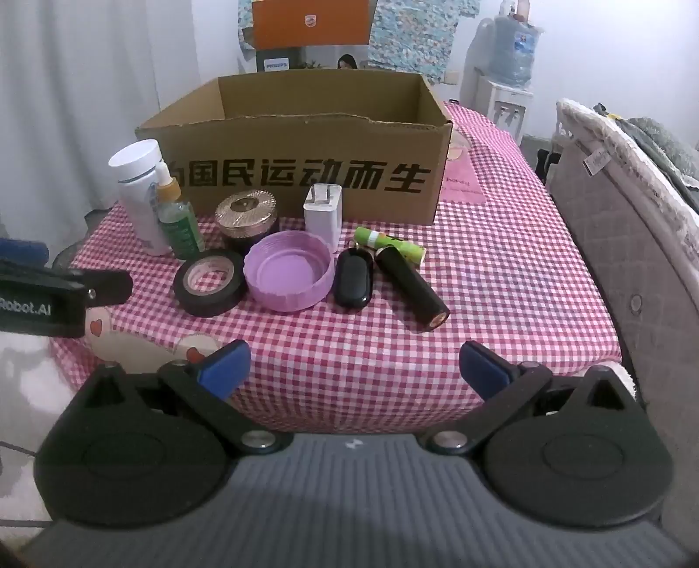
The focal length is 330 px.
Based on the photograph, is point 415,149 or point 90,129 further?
point 90,129

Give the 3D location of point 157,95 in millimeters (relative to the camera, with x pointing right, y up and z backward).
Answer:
(-960, 863, -1227)

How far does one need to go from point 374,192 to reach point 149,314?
0.229 m

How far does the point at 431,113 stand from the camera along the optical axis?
12.33 inches

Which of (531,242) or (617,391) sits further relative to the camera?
(531,242)

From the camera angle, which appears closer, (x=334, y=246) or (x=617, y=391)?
(x=617, y=391)

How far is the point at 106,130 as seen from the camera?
971 millimetres

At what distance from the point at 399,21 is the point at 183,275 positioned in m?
1.868

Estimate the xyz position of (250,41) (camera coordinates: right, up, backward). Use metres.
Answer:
(-0.405, 0.907, -1.015)

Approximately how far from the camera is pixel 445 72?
1.627 meters

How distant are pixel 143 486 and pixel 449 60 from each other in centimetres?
208.4

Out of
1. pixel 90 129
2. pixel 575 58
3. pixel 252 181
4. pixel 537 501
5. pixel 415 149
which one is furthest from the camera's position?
pixel 575 58

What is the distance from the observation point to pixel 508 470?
4.4 centimetres

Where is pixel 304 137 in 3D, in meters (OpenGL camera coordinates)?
(-0.041, 0.113, -0.260)

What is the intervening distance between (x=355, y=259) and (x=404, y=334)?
0.074 meters

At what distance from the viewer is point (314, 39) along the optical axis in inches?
39.56

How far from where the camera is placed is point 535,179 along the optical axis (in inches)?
16.10

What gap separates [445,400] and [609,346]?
161 millimetres

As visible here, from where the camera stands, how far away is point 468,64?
1.567 meters

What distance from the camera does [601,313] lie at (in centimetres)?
24.4

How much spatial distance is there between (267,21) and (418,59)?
1001 mm

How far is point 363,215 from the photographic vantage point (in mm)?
319

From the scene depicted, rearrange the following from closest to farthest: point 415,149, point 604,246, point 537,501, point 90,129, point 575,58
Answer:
1. point 537,501
2. point 415,149
3. point 604,246
4. point 90,129
5. point 575,58
